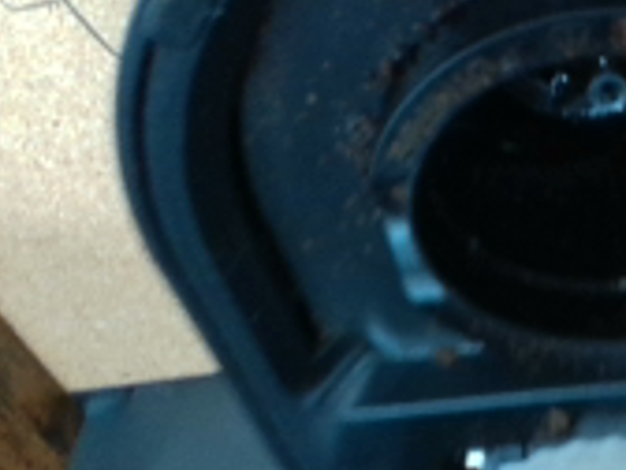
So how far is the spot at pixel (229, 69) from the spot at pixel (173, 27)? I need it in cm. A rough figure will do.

Around 1 centimetre.

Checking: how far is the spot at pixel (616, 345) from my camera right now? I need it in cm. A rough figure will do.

The depth is 15 centimetres.

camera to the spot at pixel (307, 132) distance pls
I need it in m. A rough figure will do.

Roughly 0.15 metres from the viewpoint.

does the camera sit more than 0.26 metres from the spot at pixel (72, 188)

yes

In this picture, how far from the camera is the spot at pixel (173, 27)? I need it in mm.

Its depth is about 127 millimetres.

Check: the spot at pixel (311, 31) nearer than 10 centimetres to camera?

no

